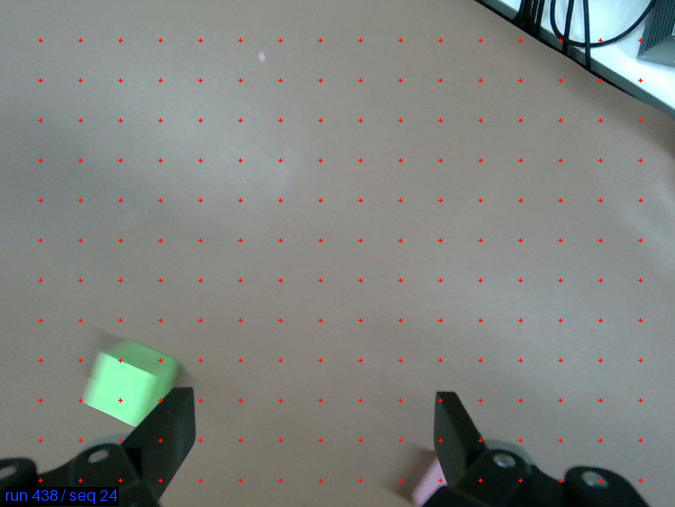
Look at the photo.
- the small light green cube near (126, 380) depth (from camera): 42.5cm
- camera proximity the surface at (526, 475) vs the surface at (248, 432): the surface at (526, 475)
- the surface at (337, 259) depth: 48.1cm
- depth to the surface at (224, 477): 49.4cm
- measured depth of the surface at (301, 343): 48.6cm
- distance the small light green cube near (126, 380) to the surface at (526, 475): 43.0cm
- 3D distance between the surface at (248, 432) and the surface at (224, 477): 6.5cm
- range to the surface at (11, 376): 48.9cm
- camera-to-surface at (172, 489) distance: 49.5cm
